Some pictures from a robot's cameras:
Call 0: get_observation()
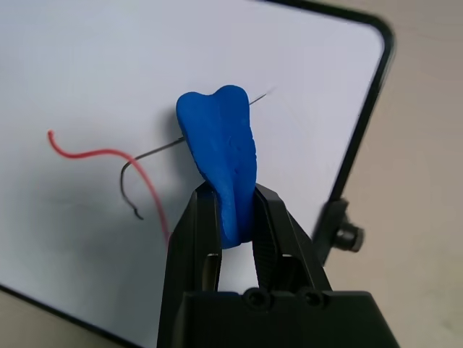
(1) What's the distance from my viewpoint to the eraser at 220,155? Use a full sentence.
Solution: Along the camera's viewing axis, the eraser at 220,155 is 12.1 cm out.
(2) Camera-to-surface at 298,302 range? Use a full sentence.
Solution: By my estimate, the surface at 298,302 is 6.5 cm from the camera.
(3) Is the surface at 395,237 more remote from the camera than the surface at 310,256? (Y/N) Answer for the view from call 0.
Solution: Y
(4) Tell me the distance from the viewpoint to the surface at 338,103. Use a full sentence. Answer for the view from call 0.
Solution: The surface at 338,103 appears at a camera distance of 14.8 cm.
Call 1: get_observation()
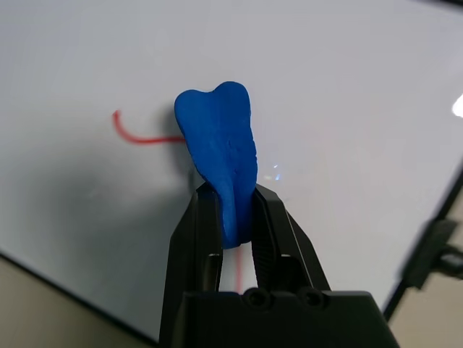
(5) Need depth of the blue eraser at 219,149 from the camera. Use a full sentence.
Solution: The z-distance from the camera to the blue eraser at 219,149 is 11.6 cm.
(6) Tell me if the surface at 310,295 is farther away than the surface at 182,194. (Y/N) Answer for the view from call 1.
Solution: N
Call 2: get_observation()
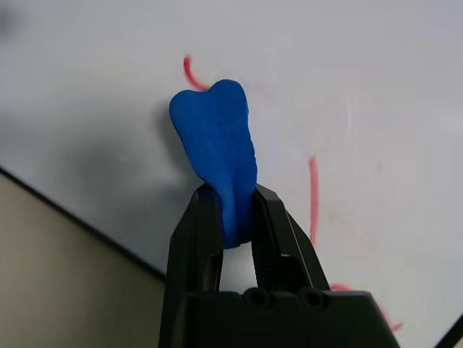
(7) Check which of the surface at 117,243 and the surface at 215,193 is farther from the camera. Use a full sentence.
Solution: In terms of distance to the camera, between the surface at 117,243 and the surface at 215,193 the larger belongs to the surface at 117,243.
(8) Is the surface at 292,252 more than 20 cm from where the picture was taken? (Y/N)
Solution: N
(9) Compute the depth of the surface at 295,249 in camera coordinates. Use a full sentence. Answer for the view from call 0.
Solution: The surface at 295,249 is at a depth of 8.9 cm.
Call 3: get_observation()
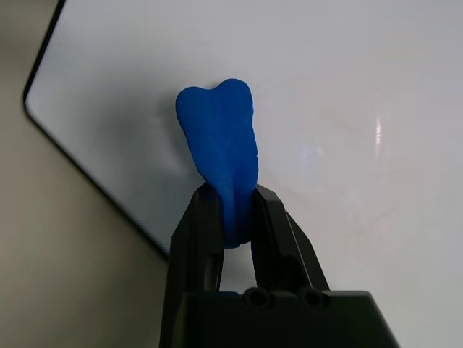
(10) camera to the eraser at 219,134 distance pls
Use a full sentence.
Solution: The eraser at 219,134 sits 11.3 cm from the camera.
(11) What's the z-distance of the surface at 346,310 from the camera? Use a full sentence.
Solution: The surface at 346,310 sits 6.3 cm from the camera.
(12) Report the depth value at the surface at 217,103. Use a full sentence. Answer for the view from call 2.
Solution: Relative to the camera, the surface at 217,103 sits at a depth of 12.1 cm.
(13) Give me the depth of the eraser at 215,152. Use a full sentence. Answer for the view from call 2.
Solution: The range from the camera to the eraser at 215,152 is 11.7 cm.
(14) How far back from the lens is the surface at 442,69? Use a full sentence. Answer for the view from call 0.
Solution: The depth of the surface at 442,69 is 14.5 cm.
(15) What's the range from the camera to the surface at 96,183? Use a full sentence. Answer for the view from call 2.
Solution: The camera is separated from the surface at 96,183 by 15.9 cm.
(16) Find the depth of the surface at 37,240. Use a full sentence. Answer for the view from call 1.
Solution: The range from the camera to the surface at 37,240 is 18.0 cm.
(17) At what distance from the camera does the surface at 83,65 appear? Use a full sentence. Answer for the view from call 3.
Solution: The depth of the surface at 83,65 is 16.4 cm.
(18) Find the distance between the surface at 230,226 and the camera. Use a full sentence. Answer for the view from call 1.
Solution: In camera coordinates, the surface at 230,226 has a depth of 11.4 cm.
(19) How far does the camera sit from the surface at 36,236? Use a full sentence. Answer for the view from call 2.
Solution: The surface at 36,236 is at a depth of 16.1 cm.
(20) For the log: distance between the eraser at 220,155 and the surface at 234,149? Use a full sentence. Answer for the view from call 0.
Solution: Taking depth into account, the eraser at 220,155 and the surface at 234,149 are 0.7 cm apart.
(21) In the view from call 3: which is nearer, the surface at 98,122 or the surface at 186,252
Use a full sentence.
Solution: Looking at the surface at 98,122 and the surface at 186,252, what sits nearer the lens is the surface at 186,252.
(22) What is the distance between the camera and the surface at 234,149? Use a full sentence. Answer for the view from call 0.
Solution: From the lens, the surface at 234,149 is about 12.3 cm away.
